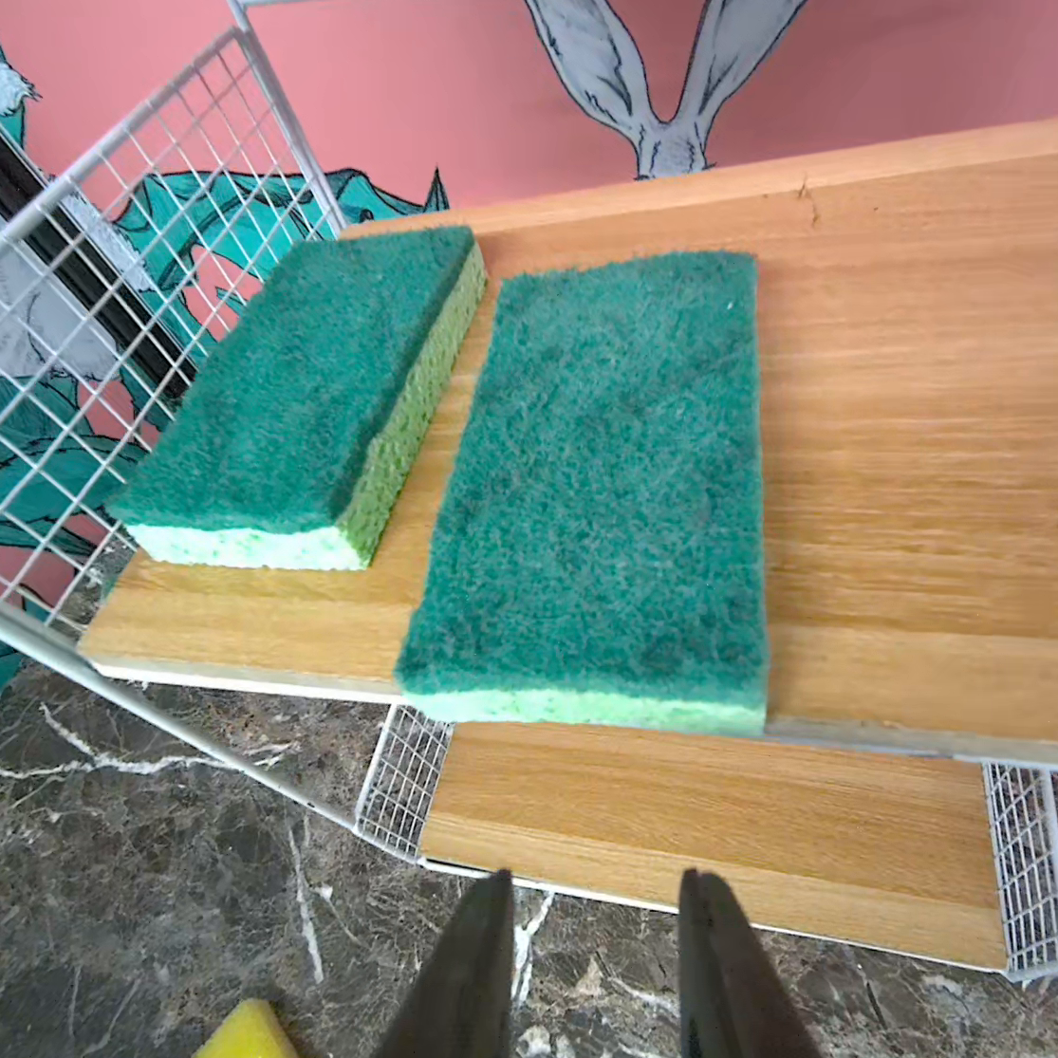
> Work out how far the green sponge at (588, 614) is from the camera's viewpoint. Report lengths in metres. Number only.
0.118
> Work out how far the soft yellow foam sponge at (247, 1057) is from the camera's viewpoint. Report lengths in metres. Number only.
0.315
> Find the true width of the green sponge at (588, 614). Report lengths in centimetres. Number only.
6.8
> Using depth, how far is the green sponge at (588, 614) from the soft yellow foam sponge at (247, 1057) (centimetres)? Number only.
34.4
